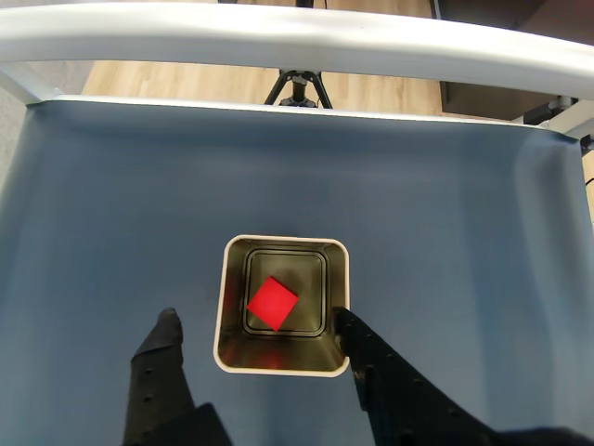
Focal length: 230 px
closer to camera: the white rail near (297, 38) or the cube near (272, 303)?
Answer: The white rail.
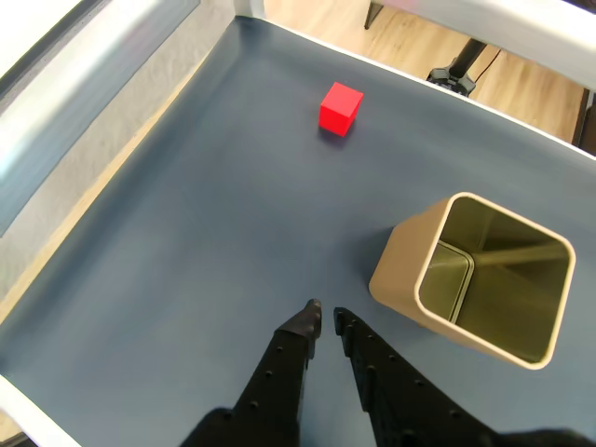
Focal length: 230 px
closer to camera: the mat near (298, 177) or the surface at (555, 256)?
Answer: The surface at (555, 256).
